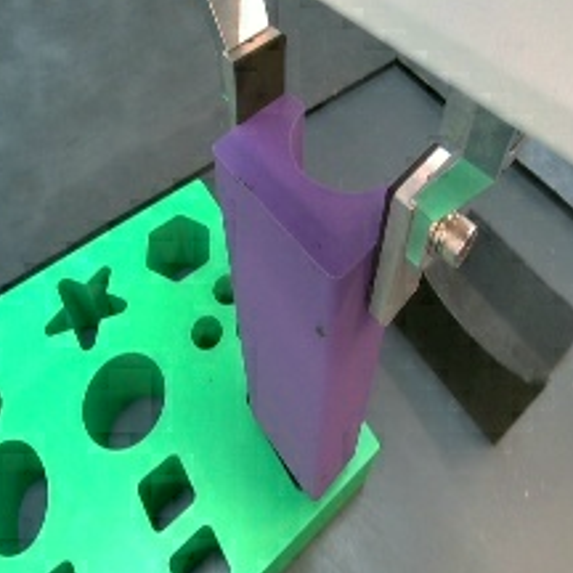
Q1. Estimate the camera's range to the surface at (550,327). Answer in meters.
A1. 0.339 meters

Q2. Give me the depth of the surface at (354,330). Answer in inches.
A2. 5.7 inches

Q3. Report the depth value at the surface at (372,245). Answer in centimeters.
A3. 12.6 centimeters

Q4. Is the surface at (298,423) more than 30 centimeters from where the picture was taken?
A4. nope

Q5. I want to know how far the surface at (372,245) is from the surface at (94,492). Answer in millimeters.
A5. 208 millimeters

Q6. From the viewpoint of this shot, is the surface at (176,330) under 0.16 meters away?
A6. nope

